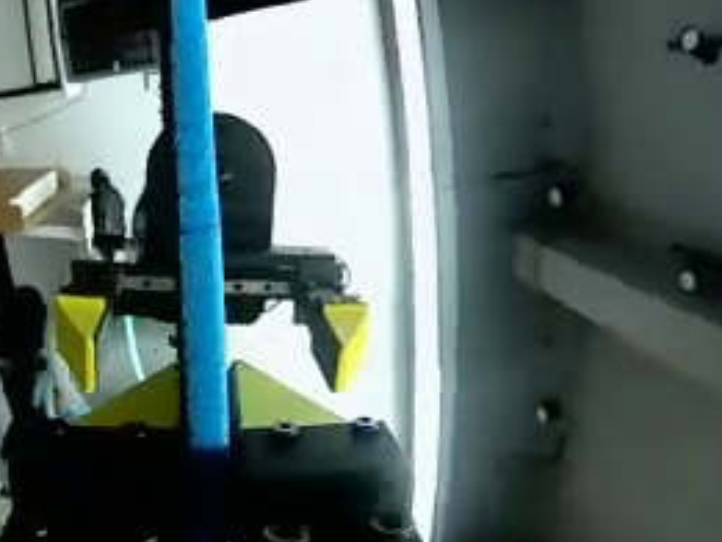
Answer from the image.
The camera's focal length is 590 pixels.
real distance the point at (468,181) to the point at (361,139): 0.69 metres
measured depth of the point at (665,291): 2.30 metres
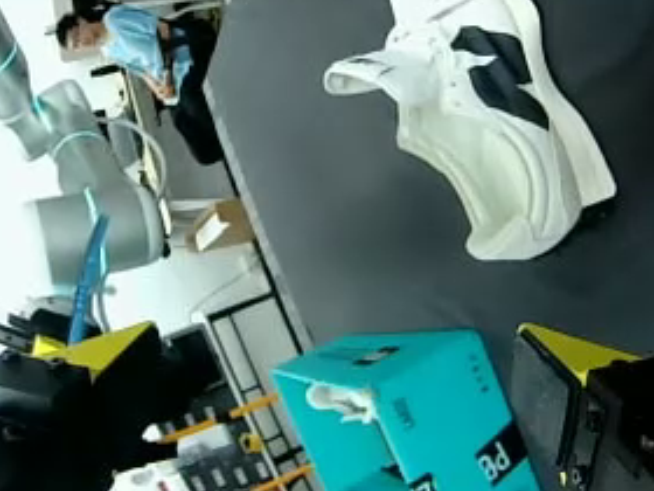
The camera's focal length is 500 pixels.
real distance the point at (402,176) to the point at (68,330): 0.40 metres
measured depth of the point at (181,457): 2.79 metres
